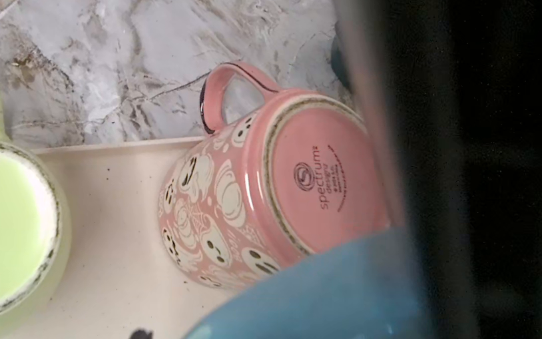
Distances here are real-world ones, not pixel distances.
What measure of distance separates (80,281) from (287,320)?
0.23 m

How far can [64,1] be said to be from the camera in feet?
0.94

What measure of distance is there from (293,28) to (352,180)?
0.706ft

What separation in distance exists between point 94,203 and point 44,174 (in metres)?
0.11

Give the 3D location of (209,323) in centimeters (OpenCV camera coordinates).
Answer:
(-1.0, 2.1, 7.0)

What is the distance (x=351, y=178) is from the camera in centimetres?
22.9

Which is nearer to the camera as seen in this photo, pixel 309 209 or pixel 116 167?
pixel 309 209

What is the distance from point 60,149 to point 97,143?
3.1 centimetres

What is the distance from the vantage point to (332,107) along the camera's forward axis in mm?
227

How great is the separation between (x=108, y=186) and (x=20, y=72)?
0.09 meters

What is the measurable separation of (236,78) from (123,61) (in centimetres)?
9.3

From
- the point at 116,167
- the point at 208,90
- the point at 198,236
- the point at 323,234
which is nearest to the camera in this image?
the point at 323,234

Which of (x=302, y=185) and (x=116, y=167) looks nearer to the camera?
(x=302, y=185)

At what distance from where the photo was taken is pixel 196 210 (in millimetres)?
239

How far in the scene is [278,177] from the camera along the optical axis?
204 millimetres

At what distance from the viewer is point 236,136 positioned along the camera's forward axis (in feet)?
0.71

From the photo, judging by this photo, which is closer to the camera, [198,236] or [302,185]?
[302,185]

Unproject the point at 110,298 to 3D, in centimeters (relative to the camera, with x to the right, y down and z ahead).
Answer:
(-9.5, 7.0, 26.2)

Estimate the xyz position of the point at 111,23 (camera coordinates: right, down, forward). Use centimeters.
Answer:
(-11.7, -10.0, 30.5)

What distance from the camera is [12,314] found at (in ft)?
0.50

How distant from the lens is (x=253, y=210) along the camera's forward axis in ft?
0.65

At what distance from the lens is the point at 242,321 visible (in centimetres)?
6.6

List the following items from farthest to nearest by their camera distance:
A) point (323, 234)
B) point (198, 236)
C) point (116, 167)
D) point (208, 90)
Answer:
point (208, 90) → point (116, 167) → point (198, 236) → point (323, 234)
